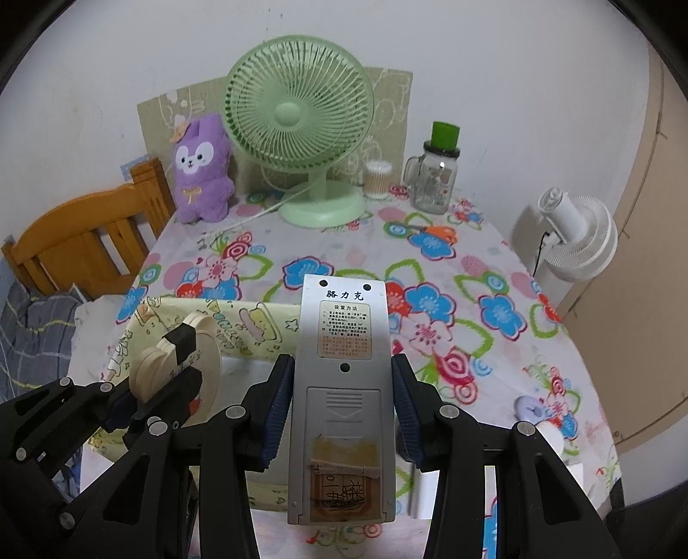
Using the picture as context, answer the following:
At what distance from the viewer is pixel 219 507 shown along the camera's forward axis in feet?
0.132

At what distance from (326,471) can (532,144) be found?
2.727 feet

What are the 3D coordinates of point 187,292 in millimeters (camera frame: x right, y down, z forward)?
(-230, -3, 348)

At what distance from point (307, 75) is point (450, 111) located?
1.267ft

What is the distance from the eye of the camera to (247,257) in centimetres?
39.6

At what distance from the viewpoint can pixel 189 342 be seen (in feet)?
0.387

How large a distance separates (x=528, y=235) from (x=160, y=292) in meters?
1.039

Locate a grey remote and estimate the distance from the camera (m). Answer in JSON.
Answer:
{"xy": [341, 387], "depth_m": 0.106}

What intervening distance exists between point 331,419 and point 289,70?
14.20 inches

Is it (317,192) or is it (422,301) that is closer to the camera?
(422,301)

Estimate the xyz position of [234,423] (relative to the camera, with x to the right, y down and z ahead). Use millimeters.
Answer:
(-33, 40, 70)

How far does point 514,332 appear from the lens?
30.6 centimetres

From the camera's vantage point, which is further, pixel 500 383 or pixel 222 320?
pixel 500 383

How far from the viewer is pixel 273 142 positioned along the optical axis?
0.309m

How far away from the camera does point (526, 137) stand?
0.487 metres

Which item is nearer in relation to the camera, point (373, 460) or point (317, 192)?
point (373, 460)

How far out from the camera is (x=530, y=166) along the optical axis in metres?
0.555

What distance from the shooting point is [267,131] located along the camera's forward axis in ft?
0.973
